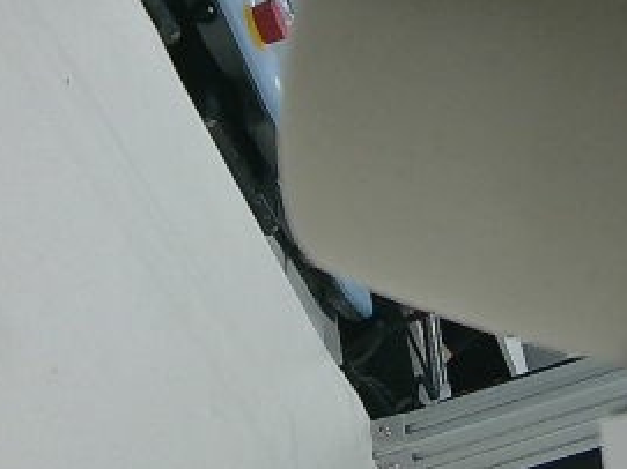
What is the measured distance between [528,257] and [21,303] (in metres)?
0.29

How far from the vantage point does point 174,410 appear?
465 millimetres

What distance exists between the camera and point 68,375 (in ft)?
1.27

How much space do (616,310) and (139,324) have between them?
1.200 feet

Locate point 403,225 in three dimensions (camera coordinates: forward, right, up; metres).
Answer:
(0.115, 0.010, 0.001)

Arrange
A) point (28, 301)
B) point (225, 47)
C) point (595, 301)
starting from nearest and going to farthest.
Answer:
point (595, 301)
point (28, 301)
point (225, 47)

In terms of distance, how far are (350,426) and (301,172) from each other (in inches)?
24.22

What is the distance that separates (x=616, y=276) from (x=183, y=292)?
0.42 m

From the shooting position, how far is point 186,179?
1.827 feet

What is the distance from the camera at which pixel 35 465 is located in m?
0.35

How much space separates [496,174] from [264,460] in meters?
0.46

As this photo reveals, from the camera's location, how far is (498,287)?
0.11m

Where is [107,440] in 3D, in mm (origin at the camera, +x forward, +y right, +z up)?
(403, -72, -72)

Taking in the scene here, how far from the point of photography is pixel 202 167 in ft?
1.92

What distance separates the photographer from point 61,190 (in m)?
0.42

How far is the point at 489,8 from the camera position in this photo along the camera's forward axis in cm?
10.4

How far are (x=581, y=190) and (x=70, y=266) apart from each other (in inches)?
13.09

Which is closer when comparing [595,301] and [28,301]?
[595,301]

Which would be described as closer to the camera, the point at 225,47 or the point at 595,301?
the point at 595,301

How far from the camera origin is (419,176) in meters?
0.11

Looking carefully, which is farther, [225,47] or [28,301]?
[225,47]

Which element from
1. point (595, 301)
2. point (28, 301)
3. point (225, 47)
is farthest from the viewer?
point (225, 47)

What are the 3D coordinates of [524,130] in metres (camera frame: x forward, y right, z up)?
(0.102, 0.020, 0.010)
